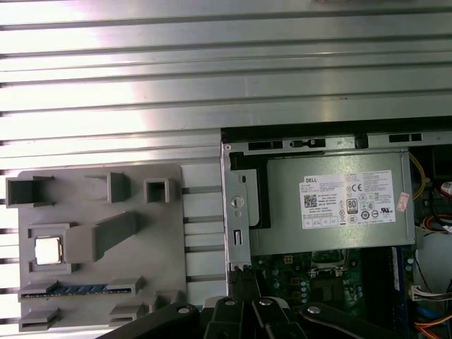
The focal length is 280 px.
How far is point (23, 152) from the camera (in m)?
0.380
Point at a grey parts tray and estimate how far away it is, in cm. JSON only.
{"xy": [102, 229], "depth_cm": 25.7}
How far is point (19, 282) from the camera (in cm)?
37.4
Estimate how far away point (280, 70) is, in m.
0.393
